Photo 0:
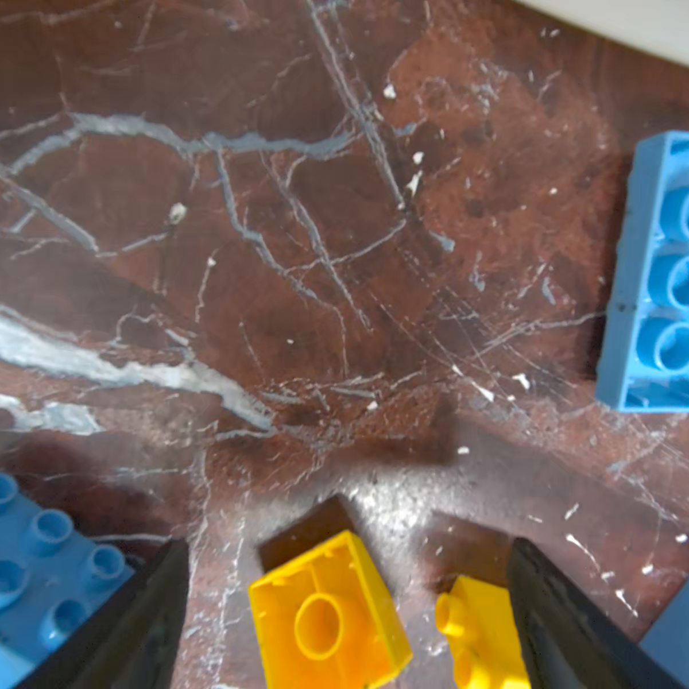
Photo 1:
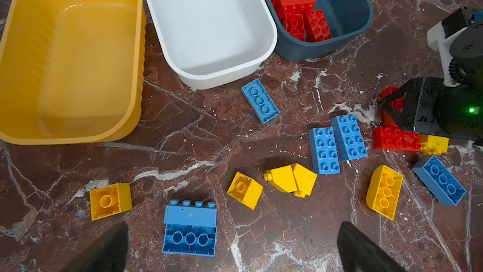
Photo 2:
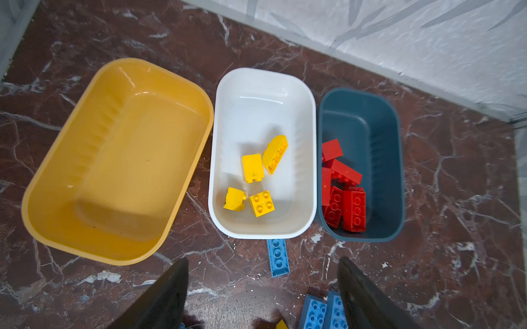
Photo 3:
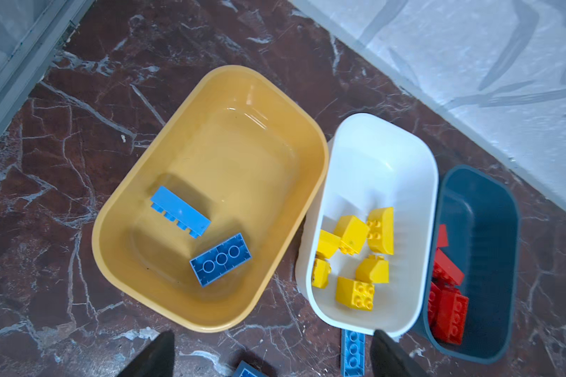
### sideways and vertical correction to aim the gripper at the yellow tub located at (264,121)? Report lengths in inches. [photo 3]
0.2 left, then 1.8 up

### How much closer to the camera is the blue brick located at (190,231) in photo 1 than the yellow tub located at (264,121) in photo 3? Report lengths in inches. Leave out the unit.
1.7

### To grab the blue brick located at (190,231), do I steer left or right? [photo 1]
left

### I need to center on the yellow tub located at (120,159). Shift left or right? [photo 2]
left

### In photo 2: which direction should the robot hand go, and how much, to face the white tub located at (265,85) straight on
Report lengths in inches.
0.4 right, then 2.2 up

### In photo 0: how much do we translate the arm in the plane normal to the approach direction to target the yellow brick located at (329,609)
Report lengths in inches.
0.1 left, then 0.7 down

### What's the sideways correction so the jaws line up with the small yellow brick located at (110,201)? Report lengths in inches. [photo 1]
5.8 left

